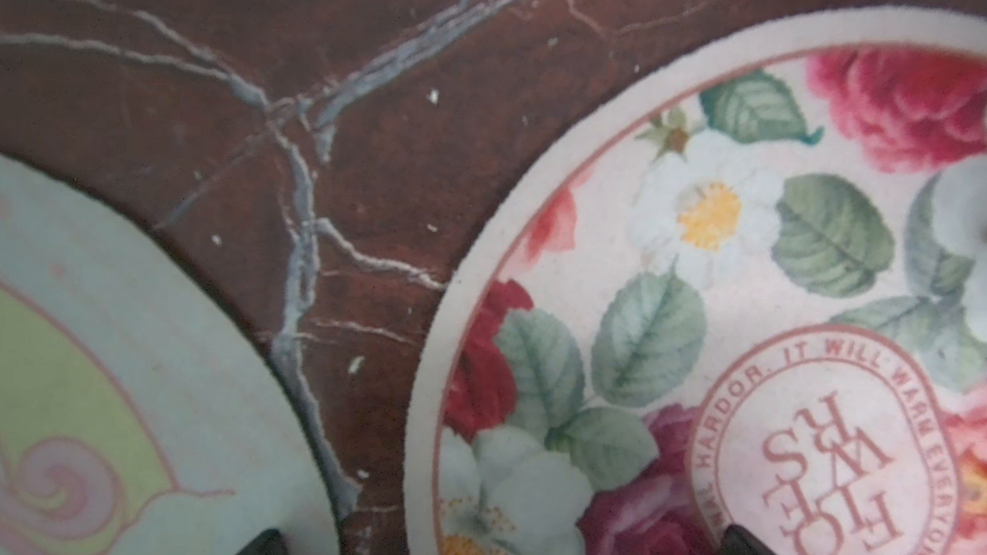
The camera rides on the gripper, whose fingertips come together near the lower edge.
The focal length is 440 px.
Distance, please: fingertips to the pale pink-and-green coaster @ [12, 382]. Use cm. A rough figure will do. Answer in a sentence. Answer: The distance from the fingertips to the pale pink-and-green coaster @ [12, 382] is 11 centimeters.
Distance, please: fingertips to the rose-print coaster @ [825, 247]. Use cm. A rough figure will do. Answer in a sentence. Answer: The distance from the fingertips to the rose-print coaster @ [825, 247] is 9 centimeters.
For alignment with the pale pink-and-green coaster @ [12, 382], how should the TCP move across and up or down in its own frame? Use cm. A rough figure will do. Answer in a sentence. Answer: Aligning the claw with the pale pink-and-green coaster @ [12, 382] in the gripper's own frame takes 10 centimeters left and 3 centimeters up.
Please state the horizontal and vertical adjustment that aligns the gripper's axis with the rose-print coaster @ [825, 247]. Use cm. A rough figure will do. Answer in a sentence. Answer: The alignment correction needed for the rose-print coaster @ [825, 247] in the tool frame is 7 centimeters right and 6 centimeters up.
